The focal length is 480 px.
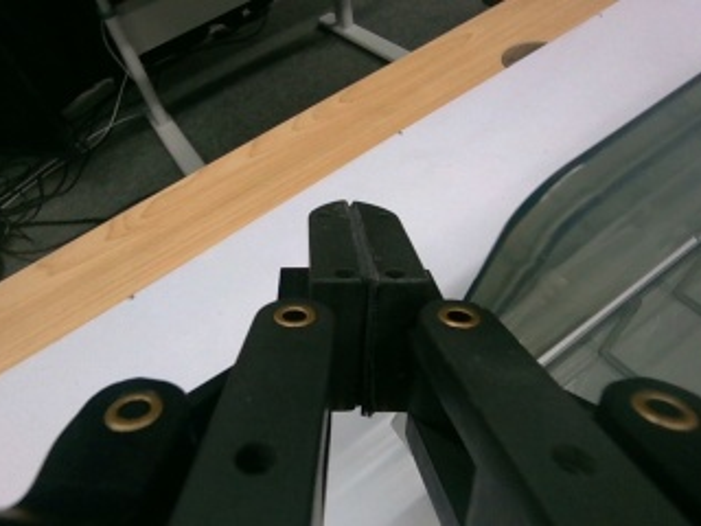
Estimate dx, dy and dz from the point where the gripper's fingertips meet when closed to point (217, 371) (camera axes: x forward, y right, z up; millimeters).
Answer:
(119, -68, -52)

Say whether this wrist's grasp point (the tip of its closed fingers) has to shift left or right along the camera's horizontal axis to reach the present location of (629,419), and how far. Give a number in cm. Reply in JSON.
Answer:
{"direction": "right", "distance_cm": 3.2}

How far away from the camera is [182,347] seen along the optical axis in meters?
0.241

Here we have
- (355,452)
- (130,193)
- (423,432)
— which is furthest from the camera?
(130,193)

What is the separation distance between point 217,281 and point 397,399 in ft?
0.634

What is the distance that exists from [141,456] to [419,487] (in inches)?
6.28

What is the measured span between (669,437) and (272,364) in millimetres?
49

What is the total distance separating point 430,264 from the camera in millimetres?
255

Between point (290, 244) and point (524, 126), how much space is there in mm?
170

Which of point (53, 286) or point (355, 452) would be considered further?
point (53, 286)

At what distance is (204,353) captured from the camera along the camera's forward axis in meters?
0.237

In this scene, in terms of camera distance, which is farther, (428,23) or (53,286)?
(428,23)

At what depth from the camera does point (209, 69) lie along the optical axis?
175.0cm

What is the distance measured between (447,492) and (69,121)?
1.921m

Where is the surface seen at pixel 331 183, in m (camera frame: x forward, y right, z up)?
(0.303, -0.012, 0.051)

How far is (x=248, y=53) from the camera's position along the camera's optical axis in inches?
70.39

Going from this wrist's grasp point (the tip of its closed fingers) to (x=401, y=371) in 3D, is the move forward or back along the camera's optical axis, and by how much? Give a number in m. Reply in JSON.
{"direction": "back", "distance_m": 0.022}

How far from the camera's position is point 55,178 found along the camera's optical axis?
1456 millimetres

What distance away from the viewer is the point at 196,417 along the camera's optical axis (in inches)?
2.52

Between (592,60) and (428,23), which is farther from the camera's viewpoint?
(428,23)

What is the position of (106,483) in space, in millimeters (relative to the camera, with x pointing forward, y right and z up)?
(49, -26, -24)

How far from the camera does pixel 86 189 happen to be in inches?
55.31

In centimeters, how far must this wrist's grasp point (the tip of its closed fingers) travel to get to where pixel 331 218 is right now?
1.6

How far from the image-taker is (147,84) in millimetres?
1399

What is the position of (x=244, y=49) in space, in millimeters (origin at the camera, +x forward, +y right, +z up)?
(1810, -413, 826)

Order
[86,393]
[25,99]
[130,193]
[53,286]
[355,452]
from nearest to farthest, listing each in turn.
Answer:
[355,452] → [86,393] → [53,286] → [25,99] → [130,193]
